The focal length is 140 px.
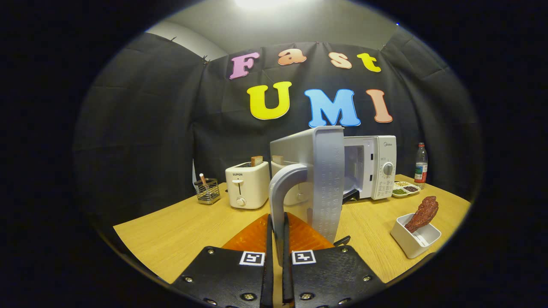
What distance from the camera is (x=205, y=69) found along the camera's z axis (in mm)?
903

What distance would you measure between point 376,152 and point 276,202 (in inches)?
14.80

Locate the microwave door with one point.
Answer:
(318, 179)

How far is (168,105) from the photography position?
2.220ft

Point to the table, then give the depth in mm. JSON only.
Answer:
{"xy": [180, 231], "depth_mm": 276}

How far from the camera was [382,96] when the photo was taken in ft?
2.307

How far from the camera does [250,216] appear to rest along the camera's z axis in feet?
1.266

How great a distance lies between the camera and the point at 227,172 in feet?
1.436

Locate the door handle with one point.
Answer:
(281, 201)

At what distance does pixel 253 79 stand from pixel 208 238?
1100 mm

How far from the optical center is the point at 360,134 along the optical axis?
0.755 meters

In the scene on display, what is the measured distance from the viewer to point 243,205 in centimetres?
43.1

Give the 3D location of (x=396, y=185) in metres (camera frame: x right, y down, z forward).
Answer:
(0.503, 0.124, 0.430)

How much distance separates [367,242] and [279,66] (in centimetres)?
120.9

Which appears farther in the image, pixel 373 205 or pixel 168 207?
pixel 168 207

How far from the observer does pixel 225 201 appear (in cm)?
50.7

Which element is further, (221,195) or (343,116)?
(343,116)

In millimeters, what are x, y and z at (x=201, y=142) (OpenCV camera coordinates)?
(-565, -141, 908)

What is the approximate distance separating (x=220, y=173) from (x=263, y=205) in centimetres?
58.7
